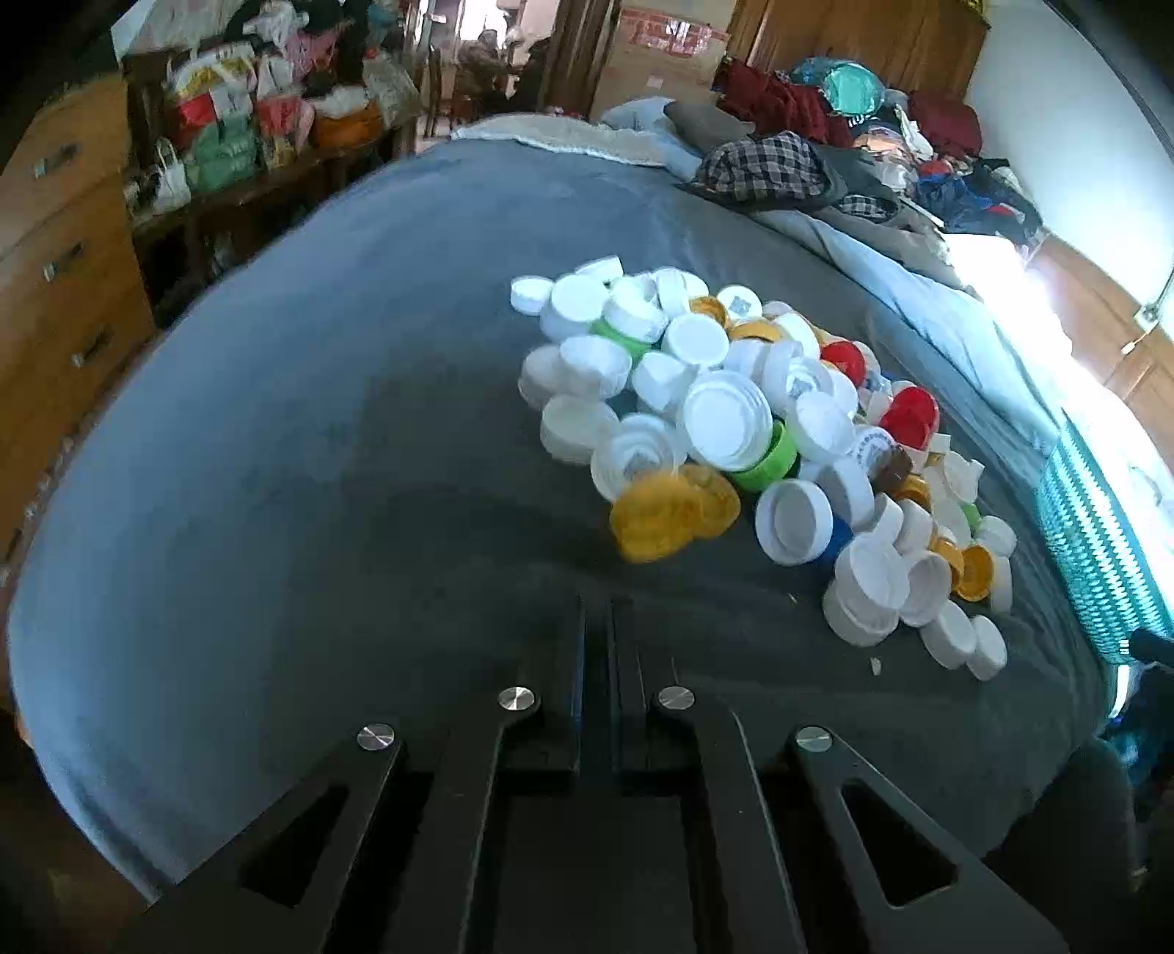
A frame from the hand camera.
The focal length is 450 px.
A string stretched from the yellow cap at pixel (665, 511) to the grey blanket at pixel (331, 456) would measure 5 in.
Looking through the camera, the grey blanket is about 6 in away.
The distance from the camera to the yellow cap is 6 in.
